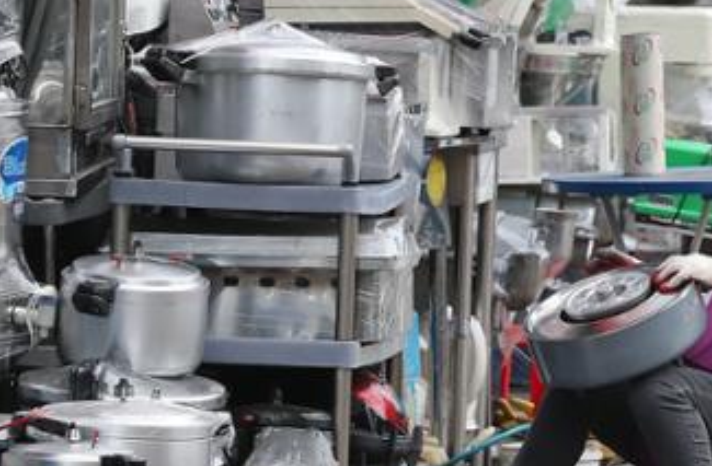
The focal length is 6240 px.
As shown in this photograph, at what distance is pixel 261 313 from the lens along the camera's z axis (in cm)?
1619

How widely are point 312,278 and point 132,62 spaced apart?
147 cm

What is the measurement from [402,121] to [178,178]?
0.86 meters

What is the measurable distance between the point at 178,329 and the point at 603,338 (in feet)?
4.08

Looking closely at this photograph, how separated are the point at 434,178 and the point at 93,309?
3.41 meters

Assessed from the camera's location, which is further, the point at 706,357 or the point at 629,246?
the point at 629,246

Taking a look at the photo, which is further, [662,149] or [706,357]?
[662,149]

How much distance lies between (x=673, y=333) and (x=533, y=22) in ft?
25.2

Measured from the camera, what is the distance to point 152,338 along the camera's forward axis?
15.6m

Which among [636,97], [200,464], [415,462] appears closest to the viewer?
[200,464]

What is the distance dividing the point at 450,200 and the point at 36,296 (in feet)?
10.4

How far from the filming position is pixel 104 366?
1551 centimetres

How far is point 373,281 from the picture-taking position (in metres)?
16.3

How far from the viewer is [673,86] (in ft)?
84.5

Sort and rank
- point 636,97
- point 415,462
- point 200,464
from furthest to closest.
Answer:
1. point 636,97
2. point 415,462
3. point 200,464

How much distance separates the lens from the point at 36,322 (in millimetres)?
16153

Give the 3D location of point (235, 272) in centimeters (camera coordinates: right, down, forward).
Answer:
(-31, 10, 1623)

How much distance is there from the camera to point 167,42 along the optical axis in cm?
1863

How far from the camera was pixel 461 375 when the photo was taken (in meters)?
19.2

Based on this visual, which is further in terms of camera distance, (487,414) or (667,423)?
(487,414)

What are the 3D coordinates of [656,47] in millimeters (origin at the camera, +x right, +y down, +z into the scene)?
(1080, -670, 22441)

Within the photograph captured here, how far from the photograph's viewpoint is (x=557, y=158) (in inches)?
929

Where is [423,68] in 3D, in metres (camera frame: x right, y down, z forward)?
(0.20, -0.47, 17.97)
